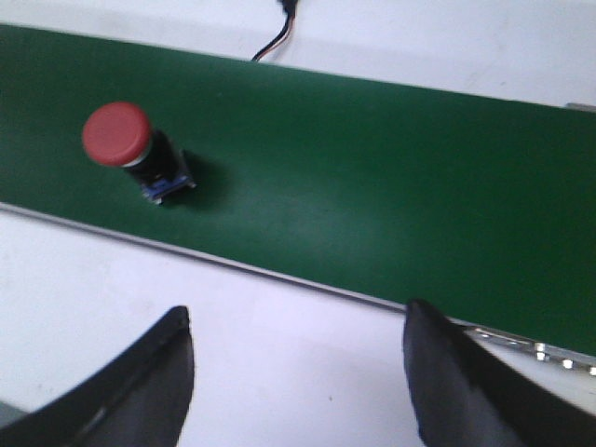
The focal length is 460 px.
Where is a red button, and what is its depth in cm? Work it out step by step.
Location: (116, 130)
Opposite edges: (83, 133), (151, 133)
Size in the image = 151 - 83 = 68 px
Physical size ~ 3.6 cm
Depth = focal length * physical size / size in the image = 460 * 3.6 / 68 = 24.4 cm
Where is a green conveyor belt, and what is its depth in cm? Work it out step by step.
Location: (396, 193)
Opposite edges: (285, 273), (315, 73)
Size in the image = sqrt((315 - 285)**2 + (273 - 73)**2) = 202 px
Physical size ~ 14.2 cm
Depth = focal length * physical size / size in the image = 460 * 14.2 / 202 = 32.3 cm
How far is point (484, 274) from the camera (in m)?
0.28
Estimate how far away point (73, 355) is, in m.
0.37
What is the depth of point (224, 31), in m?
0.42
